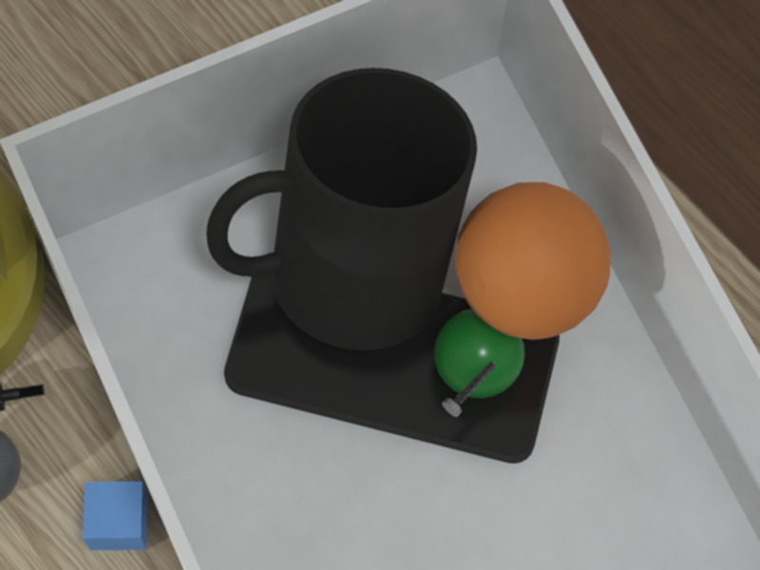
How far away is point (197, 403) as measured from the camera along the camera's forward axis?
93.2cm

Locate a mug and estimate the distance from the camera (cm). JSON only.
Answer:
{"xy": [348, 244], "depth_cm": 85.3}

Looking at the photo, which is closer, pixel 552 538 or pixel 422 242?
pixel 422 242

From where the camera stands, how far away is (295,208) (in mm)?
863

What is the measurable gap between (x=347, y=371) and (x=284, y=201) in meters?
0.100

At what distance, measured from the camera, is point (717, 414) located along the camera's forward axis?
89.4 cm

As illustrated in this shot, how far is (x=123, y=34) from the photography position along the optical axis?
1.003m

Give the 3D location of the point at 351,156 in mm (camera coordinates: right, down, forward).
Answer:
(-14, -62, 926)

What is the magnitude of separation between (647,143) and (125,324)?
2.839 ft

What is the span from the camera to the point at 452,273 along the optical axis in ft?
3.142

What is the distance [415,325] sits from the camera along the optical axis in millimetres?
919

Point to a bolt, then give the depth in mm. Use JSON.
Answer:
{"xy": [467, 390], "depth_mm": 883}

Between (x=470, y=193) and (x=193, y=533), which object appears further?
(x=470, y=193)

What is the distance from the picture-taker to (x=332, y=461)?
92.3 cm

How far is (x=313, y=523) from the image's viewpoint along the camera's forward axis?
2.994ft

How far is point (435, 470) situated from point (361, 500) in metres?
0.039

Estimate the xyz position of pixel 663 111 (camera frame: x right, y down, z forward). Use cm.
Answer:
(25.6, -15.7, 172.7)

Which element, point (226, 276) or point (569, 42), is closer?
point (569, 42)

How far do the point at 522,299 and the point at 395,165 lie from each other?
11.5cm
